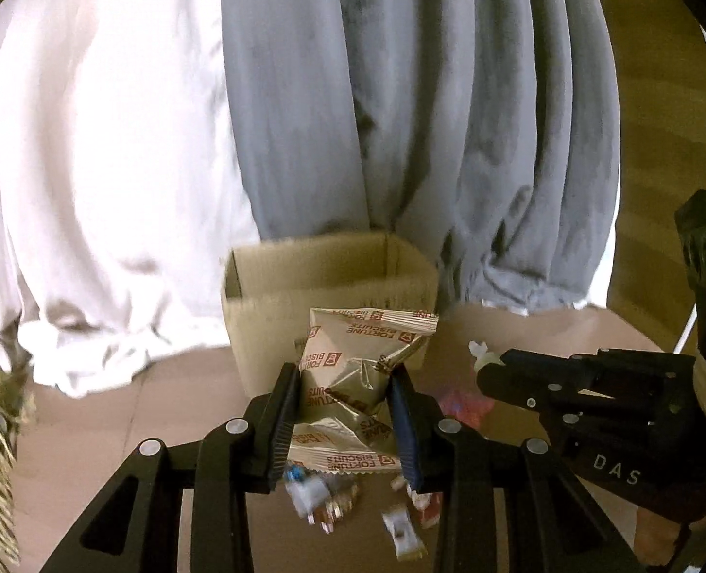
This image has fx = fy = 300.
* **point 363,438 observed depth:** 96 millimeters
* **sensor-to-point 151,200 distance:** 274 millimeters
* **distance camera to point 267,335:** 288 millimeters
